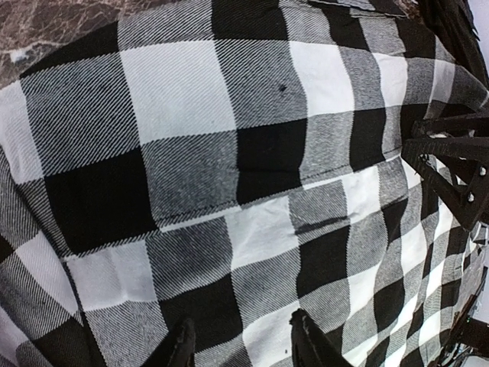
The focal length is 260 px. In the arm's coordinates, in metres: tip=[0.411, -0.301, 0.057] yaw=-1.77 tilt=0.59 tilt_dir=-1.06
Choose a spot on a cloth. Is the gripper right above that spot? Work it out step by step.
Cloth: pixel (202, 167)
Going straight down, the gripper lands at: (215, 294)
Gap right in the image ≈ -0.007 m
Gap up in the image ≈ 0.061 m
Image right, in the arm's axes = (cos(yaw), sin(yaw)) = (cos(-1.77), sin(-1.77)) = (-0.198, -0.980)
Image up, in the arm's axes = (-sin(yaw), cos(yaw)) = (0.980, -0.198)
Move = gap right × image right + gap up × image up = -0.007 × (-0.198, -0.980) + 0.061 × (0.980, -0.198) = (0.061, -0.005) m
Target = tip + move = (0.411, -0.301) + (0.061, -0.005) = (0.472, -0.306) m
Distance to move = √(0.061² + (-0.005)²) = 0.061 m
Lined up (within 0.02 m)? 0.061 ≥ 0.02, so no
